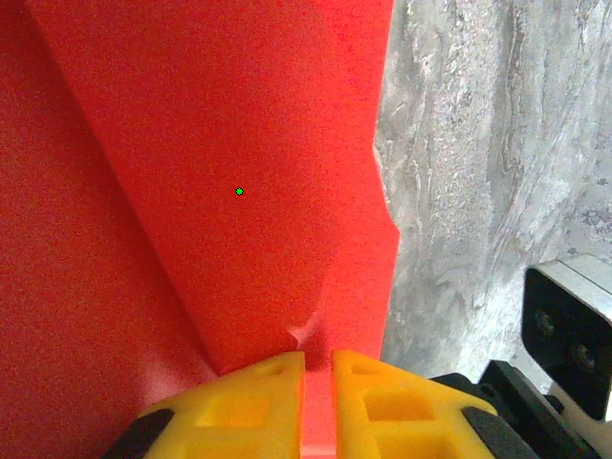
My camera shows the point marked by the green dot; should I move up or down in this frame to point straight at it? Go up.
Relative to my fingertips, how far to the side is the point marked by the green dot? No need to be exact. Estimate: 14 mm to the left.
